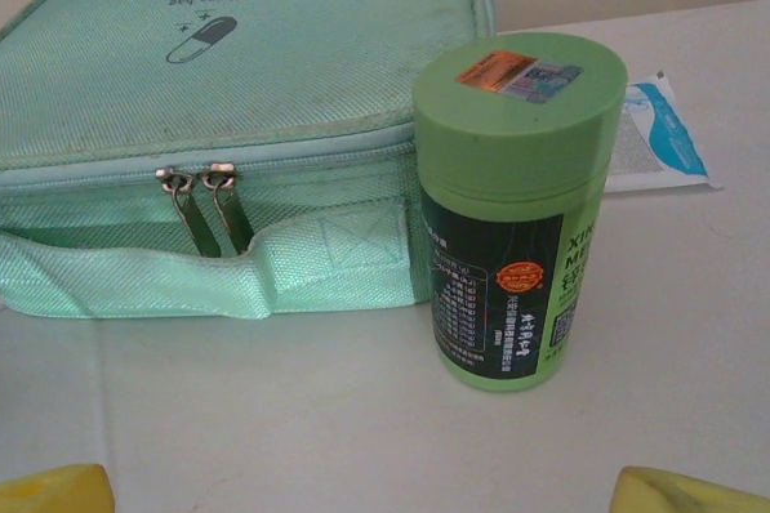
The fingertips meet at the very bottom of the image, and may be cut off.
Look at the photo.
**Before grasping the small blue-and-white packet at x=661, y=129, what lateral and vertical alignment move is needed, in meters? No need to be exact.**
right: 0.16 and up: 0.04

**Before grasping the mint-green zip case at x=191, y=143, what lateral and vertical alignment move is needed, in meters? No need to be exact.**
left: 0.05 and up: 0.05

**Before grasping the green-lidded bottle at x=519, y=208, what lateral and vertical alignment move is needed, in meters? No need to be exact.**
right: 0.04 and up: 0.04

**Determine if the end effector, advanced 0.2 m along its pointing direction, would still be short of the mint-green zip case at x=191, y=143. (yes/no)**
No

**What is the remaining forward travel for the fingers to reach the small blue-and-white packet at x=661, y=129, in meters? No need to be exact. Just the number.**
0.21

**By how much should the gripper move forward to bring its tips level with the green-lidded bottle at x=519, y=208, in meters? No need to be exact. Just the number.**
0.05

